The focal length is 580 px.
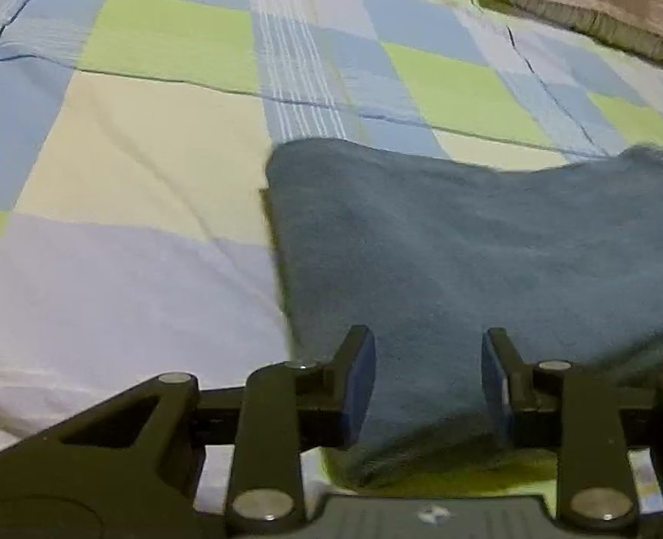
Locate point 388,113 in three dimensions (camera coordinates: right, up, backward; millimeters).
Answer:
(44, 126, -460)

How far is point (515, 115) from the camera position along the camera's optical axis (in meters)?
0.538

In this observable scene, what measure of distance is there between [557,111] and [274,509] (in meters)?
0.606

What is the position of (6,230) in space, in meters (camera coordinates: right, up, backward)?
(-0.158, 0.015, -0.250)

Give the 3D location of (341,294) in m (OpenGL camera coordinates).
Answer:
(0.004, -0.011, -0.254)

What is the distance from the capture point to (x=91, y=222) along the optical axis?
27.4 cm

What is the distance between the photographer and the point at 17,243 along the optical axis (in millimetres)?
248

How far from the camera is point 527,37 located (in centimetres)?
72.6

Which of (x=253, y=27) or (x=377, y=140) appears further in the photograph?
(x=253, y=27)

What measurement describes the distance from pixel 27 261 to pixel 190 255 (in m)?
0.080

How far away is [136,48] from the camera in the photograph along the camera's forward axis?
0.416 meters

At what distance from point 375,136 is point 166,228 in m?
0.193

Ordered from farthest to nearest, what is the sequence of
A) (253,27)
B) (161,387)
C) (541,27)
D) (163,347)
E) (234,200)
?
(541,27) → (253,27) → (234,200) → (163,347) → (161,387)

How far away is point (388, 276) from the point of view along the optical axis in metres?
0.252

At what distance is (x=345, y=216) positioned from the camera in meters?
0.286

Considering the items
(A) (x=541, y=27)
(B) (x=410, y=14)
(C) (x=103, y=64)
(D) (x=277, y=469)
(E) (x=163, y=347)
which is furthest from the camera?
(A) (x=541, y=27)

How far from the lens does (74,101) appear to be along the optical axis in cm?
34.4

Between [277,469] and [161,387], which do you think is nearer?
[277,469]

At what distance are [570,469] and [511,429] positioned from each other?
0.095ft

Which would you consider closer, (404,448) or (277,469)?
(277,469)

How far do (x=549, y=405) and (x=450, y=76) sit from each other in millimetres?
513

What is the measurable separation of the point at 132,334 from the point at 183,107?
194 millimetres

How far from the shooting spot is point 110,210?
0.284 metres
